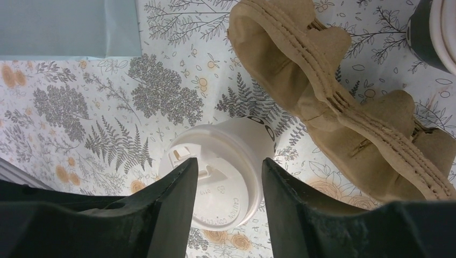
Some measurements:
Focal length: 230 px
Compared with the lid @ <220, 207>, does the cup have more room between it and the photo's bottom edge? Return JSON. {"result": "yes"}
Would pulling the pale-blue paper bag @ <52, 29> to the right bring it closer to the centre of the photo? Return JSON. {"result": "yes"}
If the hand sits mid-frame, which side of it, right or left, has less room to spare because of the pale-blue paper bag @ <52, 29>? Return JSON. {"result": "left"}
